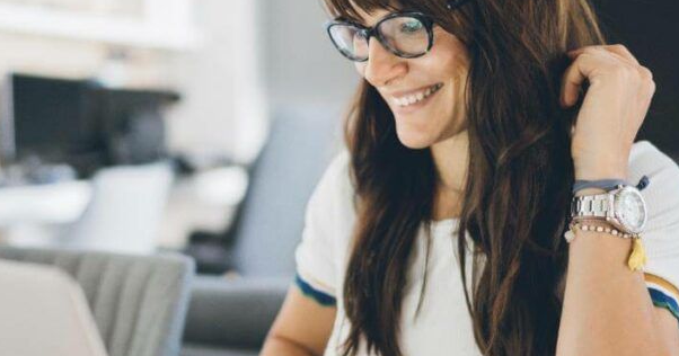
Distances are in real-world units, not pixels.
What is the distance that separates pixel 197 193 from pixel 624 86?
3.67 metres

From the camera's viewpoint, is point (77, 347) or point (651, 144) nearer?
point (77, 347)

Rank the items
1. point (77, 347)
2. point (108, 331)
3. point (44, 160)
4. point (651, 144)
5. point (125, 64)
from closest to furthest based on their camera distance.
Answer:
point (77, 347) → point (651, 144) → point (108, 331) → point (44, 160) → point (125, 64)

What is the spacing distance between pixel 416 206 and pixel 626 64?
316 millimetres

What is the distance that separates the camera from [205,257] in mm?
3660

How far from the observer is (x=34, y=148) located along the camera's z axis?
13.3 feet

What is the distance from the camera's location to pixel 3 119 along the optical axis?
391cm

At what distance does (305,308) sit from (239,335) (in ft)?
2.03

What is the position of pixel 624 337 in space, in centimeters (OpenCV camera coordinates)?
(28, 16, 93)

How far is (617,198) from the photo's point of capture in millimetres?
969

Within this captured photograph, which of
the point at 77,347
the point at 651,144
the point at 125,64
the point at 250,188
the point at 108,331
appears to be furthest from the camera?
the point at 125,64

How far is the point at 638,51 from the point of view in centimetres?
477

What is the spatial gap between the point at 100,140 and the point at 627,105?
12.1ft

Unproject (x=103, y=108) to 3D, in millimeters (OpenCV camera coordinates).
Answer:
(-1128, -332, 4432)

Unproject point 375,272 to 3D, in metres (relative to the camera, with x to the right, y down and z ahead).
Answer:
(0.04, 0.12, 1.18)

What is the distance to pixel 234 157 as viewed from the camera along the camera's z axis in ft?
16.7

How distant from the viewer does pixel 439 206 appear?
1236mm

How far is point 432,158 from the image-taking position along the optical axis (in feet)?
4.15

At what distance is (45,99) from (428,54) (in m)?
3.28

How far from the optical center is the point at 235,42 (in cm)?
516

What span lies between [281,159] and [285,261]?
1.24 ft

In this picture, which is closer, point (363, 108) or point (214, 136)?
point (363, 108)

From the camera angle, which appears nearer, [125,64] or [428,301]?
[428,301]
